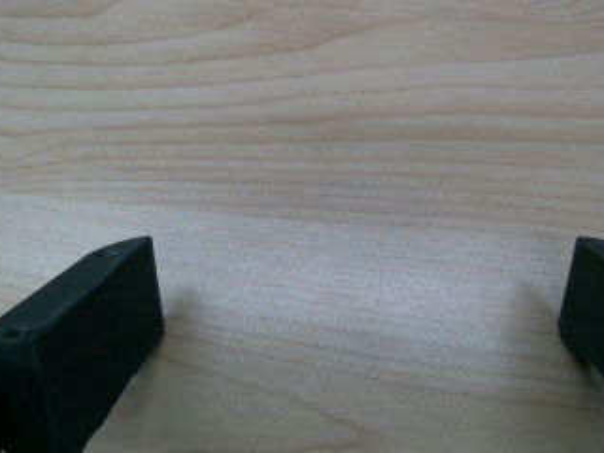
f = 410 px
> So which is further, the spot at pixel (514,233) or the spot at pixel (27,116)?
the spot at pixel (27,116)
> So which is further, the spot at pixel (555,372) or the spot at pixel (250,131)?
the spot at pixel (250,131)
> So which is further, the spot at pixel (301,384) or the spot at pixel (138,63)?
the spot at pixel (138,63)
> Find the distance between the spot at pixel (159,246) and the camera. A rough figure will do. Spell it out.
eleven centimetres
